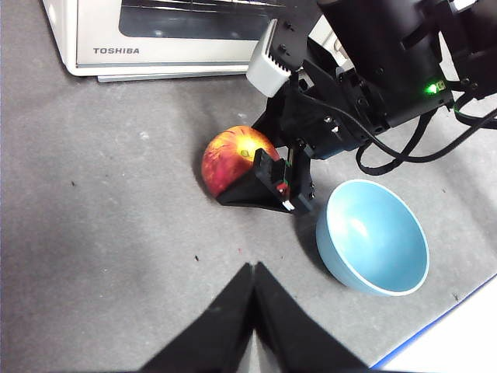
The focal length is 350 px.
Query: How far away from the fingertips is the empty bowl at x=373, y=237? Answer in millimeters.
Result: 313 millimeters
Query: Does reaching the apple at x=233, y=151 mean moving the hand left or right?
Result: left
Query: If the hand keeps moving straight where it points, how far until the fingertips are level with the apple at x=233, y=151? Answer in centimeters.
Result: 20.3 centimeters
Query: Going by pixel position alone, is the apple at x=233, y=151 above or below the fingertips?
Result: above
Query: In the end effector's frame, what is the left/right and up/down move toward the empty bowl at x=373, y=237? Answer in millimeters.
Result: 135 millimeters right, 124 millimeters down
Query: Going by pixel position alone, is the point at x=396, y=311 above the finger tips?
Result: no
